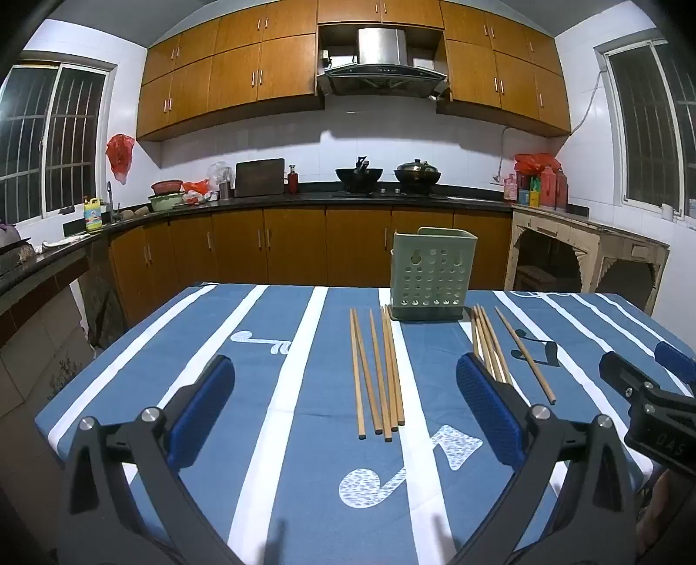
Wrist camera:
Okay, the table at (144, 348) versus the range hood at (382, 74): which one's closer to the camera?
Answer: The table
